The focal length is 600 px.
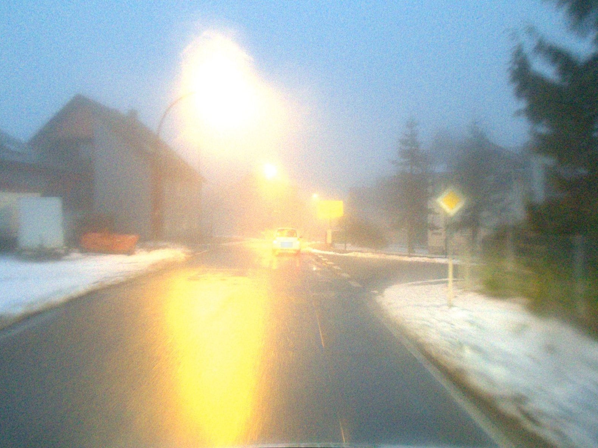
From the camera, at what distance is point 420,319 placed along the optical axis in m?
9.88

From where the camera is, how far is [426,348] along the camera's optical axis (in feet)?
25.4

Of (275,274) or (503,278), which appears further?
(275,274)

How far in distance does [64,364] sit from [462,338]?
4.99m

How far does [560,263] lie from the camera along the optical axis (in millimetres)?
8490

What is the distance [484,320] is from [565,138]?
326 inches

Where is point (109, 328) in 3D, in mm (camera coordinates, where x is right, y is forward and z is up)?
(-2776, 8869, -1459)

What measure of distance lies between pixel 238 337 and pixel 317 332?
47.5 inches

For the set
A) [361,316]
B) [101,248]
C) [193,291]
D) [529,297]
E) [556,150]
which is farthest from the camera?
[101,248]

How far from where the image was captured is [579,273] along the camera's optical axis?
7.95 metres

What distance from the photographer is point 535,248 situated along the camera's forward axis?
9277mm

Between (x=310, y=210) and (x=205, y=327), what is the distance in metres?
59.4

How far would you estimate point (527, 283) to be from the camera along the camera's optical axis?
379 inches

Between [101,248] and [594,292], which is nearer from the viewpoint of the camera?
[594,292]

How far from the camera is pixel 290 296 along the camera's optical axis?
1354 cm

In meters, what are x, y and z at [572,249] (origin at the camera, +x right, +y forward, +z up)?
(3.71, 8.16, -0.33)

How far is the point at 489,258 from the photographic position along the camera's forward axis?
1089 cm

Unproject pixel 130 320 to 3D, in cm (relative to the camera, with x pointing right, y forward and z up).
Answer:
(-269, 963, -147)

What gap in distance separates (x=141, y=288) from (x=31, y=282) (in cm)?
345

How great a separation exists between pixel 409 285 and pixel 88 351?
404 inches

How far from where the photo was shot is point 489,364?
6706mm

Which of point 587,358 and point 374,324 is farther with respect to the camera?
point 374,324

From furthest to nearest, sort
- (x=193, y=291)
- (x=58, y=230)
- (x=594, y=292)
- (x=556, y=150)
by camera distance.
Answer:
(x=58, y=230) → (x=556, y=150) → (x=193, y=291) → (x=594, y=292)
